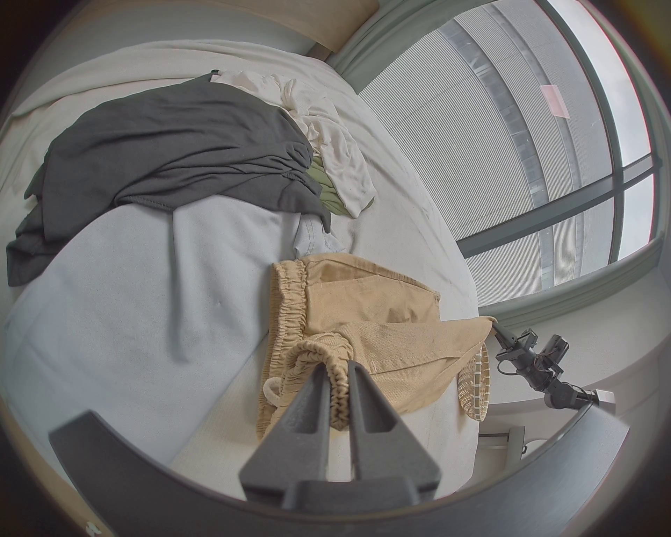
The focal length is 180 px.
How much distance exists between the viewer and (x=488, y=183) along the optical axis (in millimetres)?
912

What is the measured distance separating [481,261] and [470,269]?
0.118 m

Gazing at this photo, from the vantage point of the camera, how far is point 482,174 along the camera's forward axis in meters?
0.893

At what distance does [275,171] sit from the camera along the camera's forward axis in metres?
0.177

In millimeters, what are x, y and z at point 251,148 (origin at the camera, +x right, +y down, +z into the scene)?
(-84, -121, 150)

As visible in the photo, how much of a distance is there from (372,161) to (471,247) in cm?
121.4

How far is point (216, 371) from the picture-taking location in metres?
0.115

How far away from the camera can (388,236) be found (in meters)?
0.380

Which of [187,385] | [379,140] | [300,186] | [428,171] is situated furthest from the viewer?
[428,171]

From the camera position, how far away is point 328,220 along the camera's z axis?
8.63 inches

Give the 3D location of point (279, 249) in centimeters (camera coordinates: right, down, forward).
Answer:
(-5.5, -1.9, 17.7)

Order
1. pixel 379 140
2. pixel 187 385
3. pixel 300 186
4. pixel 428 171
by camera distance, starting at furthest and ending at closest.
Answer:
pixel 428 171 → pixel 379 140 → pixel 300 186 → pixel 187 385

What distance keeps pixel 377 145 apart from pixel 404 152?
1.994ft

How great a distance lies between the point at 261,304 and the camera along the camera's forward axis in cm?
15.6

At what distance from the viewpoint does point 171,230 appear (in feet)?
0.344

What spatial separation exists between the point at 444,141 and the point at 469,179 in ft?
1.001

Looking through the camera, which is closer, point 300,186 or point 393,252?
point 300,186

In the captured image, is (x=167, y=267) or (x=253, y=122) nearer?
(x=167, y=267)

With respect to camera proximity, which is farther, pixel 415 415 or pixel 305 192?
pixel 415 415

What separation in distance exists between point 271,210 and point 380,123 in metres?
1.000

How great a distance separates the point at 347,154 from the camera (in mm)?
299

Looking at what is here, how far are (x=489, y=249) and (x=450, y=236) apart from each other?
45.3 centimetres

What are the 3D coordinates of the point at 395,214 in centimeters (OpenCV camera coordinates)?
(15.7, -14.0, 44.3)
